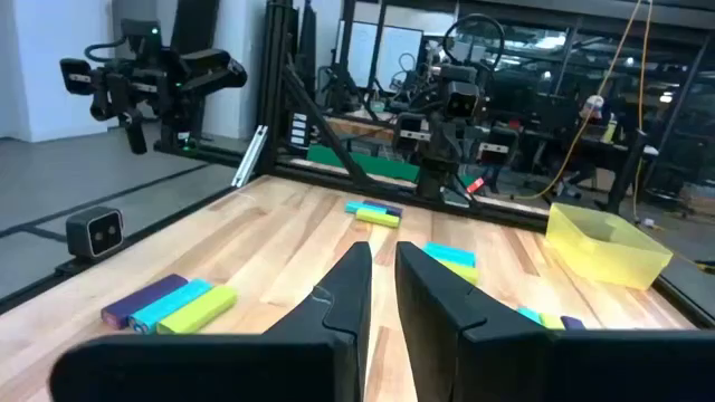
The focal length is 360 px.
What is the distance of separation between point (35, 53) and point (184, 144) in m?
3.165

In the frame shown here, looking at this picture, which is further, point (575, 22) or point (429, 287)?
point (575, 22)

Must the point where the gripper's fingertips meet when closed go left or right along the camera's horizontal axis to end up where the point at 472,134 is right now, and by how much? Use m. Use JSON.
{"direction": "right", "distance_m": 0.167}

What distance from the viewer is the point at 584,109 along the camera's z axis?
4052 millimetres

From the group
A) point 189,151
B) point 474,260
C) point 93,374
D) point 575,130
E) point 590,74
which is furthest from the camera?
point 590,74

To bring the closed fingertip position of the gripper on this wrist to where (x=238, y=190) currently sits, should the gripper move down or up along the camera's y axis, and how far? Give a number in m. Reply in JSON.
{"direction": "up", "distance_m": 0.036}

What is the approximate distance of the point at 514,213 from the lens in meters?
0.781

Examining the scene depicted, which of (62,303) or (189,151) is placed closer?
(62,303)

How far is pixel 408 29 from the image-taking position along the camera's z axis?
4.682 metres

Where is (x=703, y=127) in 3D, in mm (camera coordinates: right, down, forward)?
(4168, -857, 4314)

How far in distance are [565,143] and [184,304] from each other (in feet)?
15.794

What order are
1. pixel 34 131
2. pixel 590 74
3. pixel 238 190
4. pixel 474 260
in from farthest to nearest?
pixel 590 74, pixel 34 131, pixel 238 190, pixel 474 260

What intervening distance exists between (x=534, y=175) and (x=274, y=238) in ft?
15.814

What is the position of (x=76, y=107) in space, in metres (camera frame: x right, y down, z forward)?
(-2.553, -0.836, 3.280)

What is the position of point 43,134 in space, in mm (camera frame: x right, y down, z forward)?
(-2681, -555, 3076)

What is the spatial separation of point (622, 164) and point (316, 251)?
196.99 inches

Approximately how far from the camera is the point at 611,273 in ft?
1.810

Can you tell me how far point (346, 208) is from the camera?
0.679 m

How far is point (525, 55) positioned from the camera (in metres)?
4.579

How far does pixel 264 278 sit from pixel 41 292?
21.0 centimetres

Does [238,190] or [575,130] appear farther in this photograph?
[575,130]

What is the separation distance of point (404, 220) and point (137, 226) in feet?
1.417

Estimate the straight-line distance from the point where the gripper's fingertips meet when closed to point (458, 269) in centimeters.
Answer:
40.9

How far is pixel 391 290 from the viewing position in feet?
1.461

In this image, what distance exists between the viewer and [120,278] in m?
0.383

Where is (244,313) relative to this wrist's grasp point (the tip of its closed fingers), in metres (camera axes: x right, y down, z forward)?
(-0.123, 0.096, 0.254)

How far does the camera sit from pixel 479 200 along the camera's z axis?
828 mm
